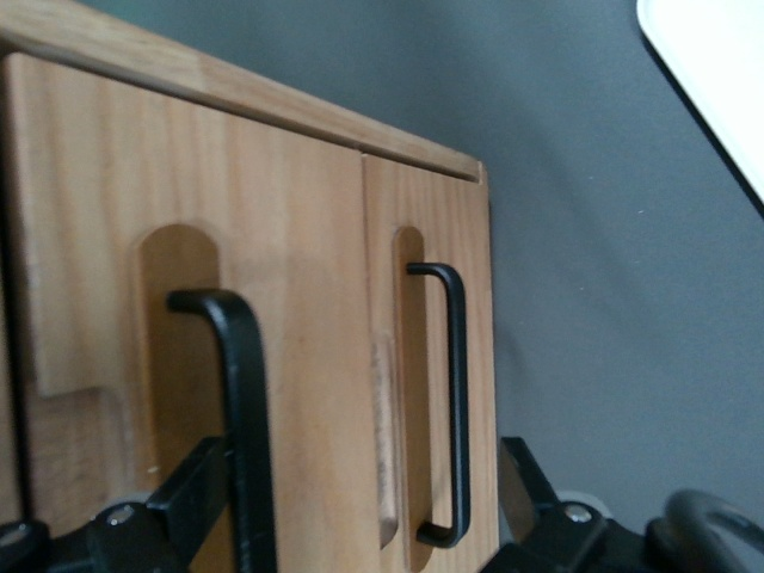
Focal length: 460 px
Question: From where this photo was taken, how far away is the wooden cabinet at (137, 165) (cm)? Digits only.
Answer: 13.5

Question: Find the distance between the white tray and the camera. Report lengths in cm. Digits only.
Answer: 28.2

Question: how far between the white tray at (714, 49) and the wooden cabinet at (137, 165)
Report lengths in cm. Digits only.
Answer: 33.2

